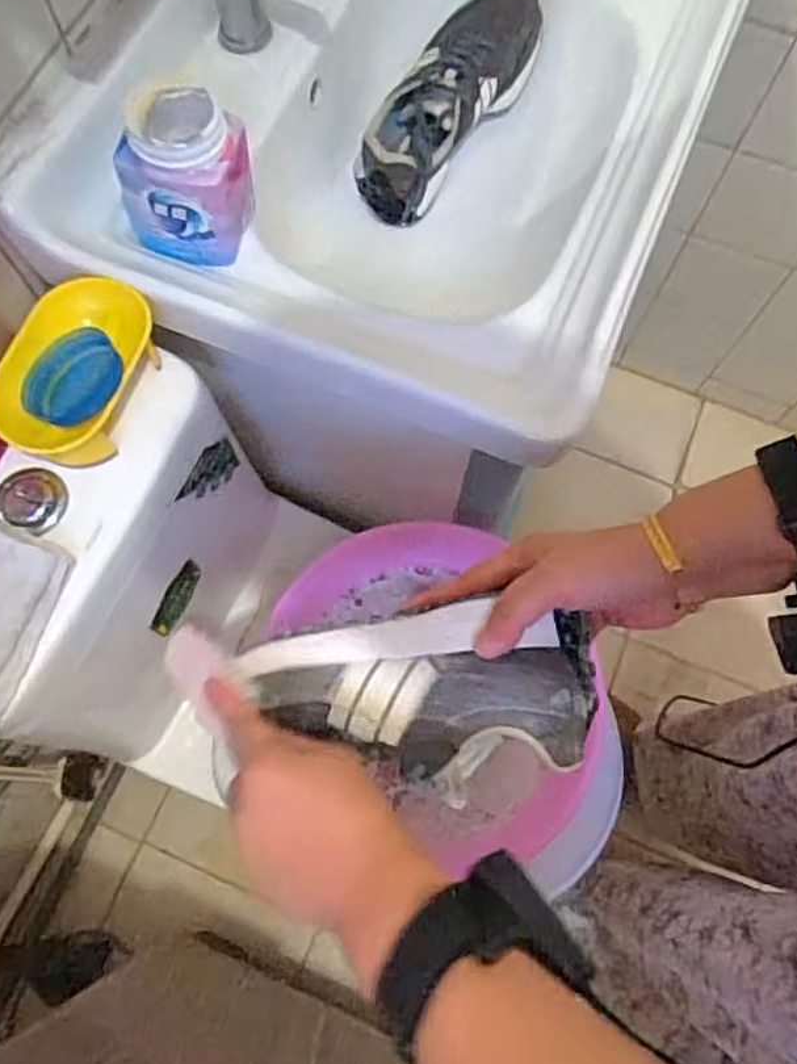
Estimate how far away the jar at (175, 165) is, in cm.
59.6
